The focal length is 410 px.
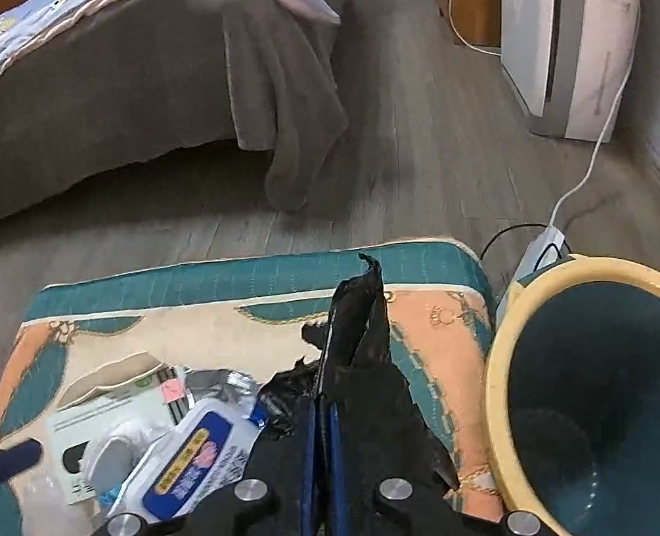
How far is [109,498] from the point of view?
208 mm

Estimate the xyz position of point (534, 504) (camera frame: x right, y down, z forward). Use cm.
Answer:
(12.6, 13.8, 18.9)

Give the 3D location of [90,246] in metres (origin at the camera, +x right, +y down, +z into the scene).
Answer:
(-0.574, -0.066, 0.852)

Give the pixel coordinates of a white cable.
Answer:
[592, 161]

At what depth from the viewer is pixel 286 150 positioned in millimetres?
728

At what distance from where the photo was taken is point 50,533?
23.7 cm

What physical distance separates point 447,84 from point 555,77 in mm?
394

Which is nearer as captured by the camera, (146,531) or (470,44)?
(146,531)

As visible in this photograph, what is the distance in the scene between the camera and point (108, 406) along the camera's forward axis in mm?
251

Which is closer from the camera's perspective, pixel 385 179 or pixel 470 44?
pixel 385 179

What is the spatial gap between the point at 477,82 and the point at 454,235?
67.7 centimetres

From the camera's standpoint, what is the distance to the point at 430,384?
28.2 centimetres

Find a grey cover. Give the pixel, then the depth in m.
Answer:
[117,83], 0.659 m

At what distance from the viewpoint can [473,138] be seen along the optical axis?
2.887 feet

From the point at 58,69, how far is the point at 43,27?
0.126 m

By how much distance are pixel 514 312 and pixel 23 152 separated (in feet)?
3.633

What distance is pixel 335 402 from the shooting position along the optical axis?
110mm

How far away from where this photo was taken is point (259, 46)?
58.6cm

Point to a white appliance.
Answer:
(563,10)

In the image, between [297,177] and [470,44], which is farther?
[470,44]

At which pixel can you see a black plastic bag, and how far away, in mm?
[360, 385], 118 mm
